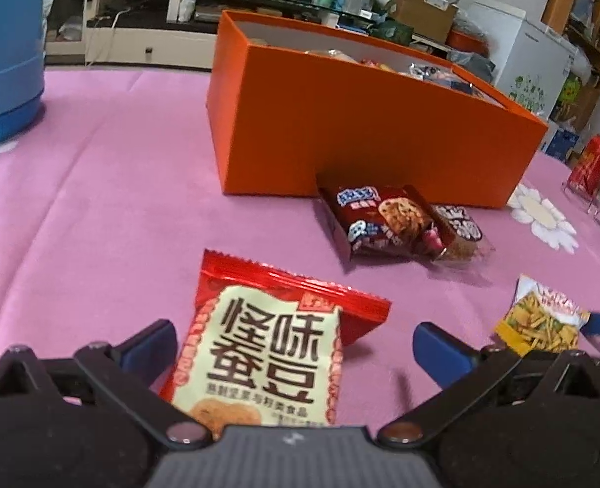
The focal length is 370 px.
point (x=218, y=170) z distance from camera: 26.6 centimetres
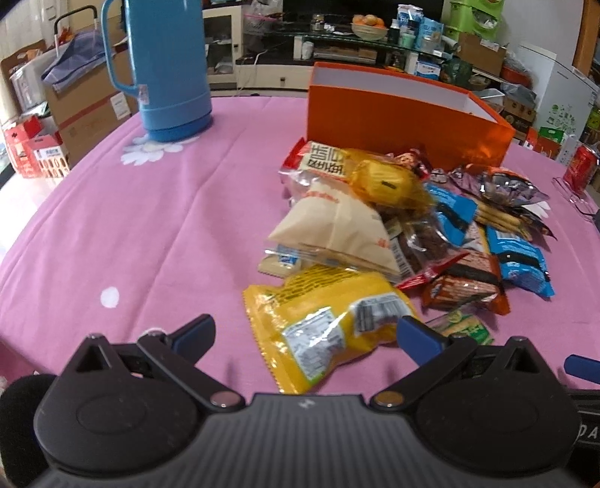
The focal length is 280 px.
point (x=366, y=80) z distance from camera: 39.9 centimetres
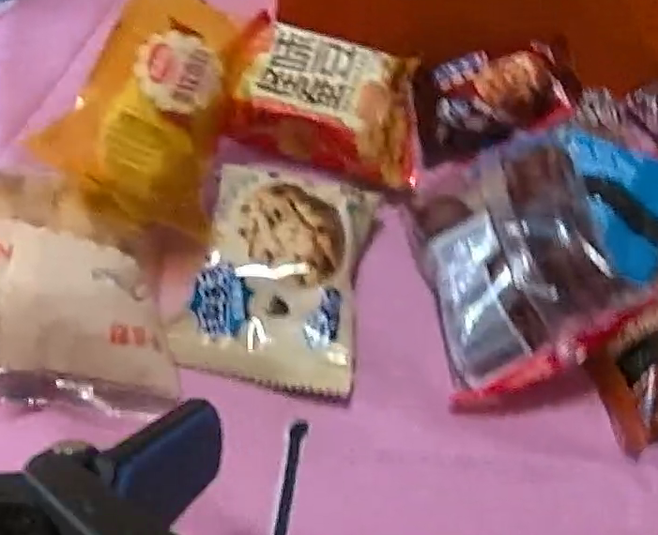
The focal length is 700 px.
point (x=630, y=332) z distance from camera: 22.7 centimetres
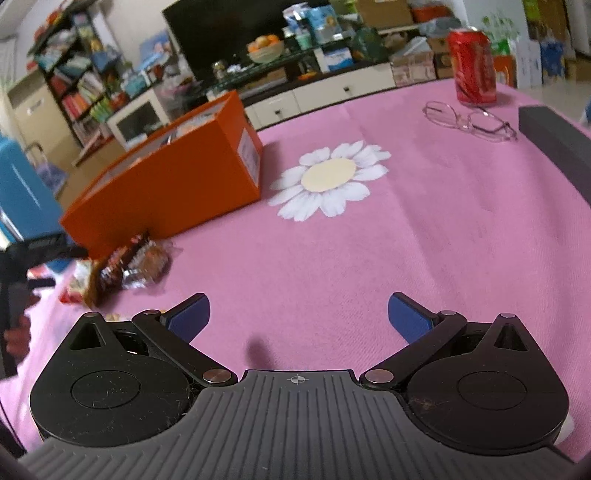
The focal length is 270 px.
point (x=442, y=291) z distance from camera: 14.7 centimetres
